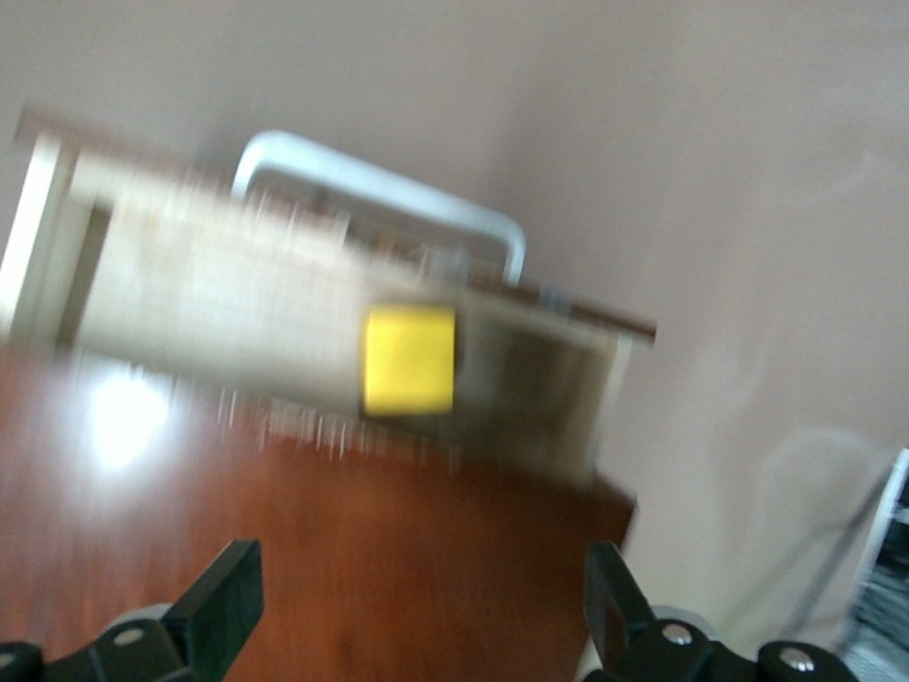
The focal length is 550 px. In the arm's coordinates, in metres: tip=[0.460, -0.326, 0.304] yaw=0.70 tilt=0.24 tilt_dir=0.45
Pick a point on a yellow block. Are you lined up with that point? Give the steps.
Yellow block: pixel (408, 340)
Spot straight below the gripper: (386, 445)
Offset right in the image ≈ 0.020 m
Offset up in the image ≈ 0.044 m
Image right, in the arm's axes = (cos(yaw), sin(yaw)) = (cos(0.70), sin(0.70)) = (0.765, 0.644)
Image up, in the arm's axes = (-sin(yaw), cos(yaw)) = (-0.644, 0.765)
Move = offset right * image right + offset up * image up = 0.020 * (0.765, 0.644) + 0.044 * (-0.644, 0.765) = (-0.013, 0.047) m
New position = tip + move = (0.460, -0.326) + (-0.013, 0.047) = (0.447, -0.279) m
Distance to move = sqrt((-0.013)^2 + 0.047^2) = 0.049 m
Lined up (within 0.02 m)? 0.049 >= 0.02, so no
